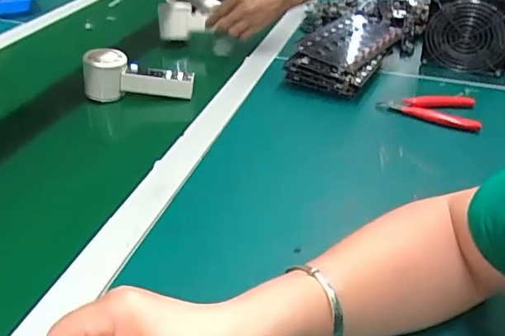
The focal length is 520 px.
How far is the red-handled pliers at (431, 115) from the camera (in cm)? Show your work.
Edges: (377, 104), (482, 125)
Real span across the view ≈ 13.9 cm
Apparent span = √((482 − 377)² + (125 − 104)²) = 107 px
Depth = focal length × real span / apparent span = 520 × 13.9 / 107 = 67.6 cm
